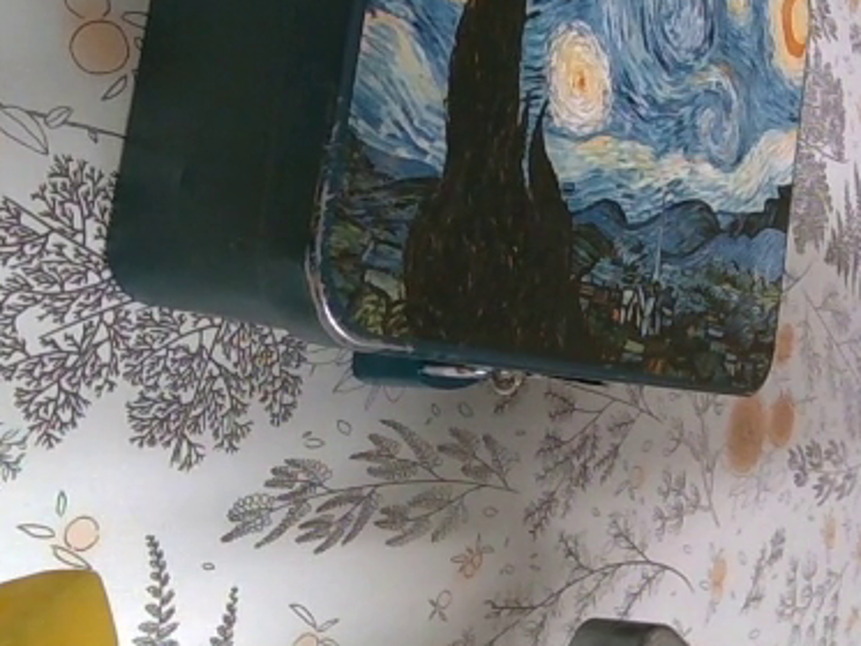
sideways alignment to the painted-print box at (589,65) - 0.02m right
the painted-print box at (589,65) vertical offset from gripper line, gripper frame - 0.03m up
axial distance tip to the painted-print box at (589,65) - 0.12m
